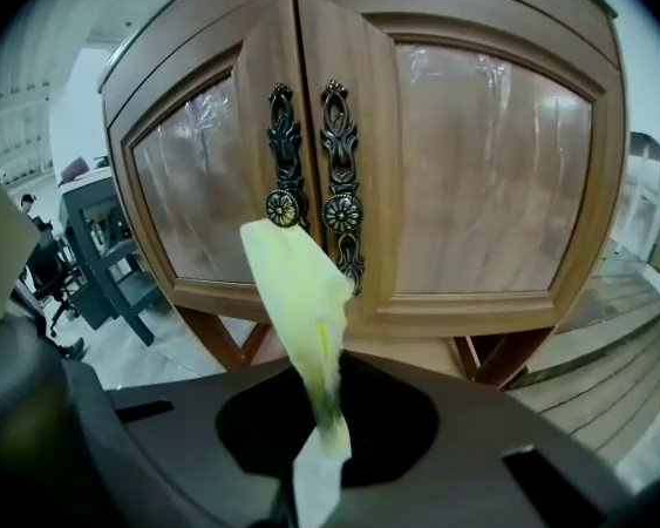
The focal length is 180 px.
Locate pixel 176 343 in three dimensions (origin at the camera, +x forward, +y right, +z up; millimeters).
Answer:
(613, -691, -355)

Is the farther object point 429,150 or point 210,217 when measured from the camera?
point 210,217

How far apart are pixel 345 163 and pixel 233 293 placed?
0.173m

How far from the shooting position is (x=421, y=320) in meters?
0.145

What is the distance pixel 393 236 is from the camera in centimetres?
11.6

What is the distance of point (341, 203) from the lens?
0.294 feet

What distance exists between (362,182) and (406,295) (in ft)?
0.317

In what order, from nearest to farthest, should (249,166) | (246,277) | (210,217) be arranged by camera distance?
(249,166) → (210,217) → (246,277)

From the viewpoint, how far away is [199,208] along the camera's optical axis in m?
0.138

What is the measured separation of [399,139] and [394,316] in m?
0.135

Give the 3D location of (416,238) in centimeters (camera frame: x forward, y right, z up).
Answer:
(11.5, 6.0, 1.8)

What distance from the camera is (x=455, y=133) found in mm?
75

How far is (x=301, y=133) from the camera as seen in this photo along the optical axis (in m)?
0.087

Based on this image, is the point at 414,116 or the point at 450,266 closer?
the point at 414,116

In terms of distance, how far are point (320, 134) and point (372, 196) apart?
0.154ft

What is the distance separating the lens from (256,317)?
0.189 metres

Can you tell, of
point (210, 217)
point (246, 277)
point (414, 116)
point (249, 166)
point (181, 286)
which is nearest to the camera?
point (414, 116)

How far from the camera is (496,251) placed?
0.346 ft

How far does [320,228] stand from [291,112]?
0.074m

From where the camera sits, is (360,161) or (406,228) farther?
(406,228)

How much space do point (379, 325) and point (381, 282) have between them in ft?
0.161

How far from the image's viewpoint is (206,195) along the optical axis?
0.130 metres

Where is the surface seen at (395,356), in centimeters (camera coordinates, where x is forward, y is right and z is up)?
(38.3, 15.7, -22.2)
